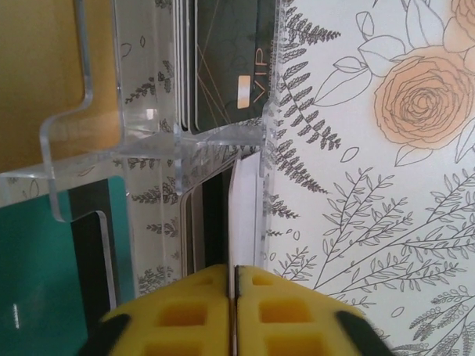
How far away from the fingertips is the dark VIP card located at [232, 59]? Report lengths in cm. Looks like 6.8 centimetres.
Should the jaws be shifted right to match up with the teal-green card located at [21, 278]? no
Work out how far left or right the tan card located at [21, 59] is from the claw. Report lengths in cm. About 4.7 centimetres to the left, I think.
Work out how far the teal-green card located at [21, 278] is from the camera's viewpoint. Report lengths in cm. Roughly 7.6 centimetres.
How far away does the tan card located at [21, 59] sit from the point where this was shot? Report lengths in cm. Depth: 6.6 centimetres.
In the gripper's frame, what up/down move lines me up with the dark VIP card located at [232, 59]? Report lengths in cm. It's 6.1 centimetres up.
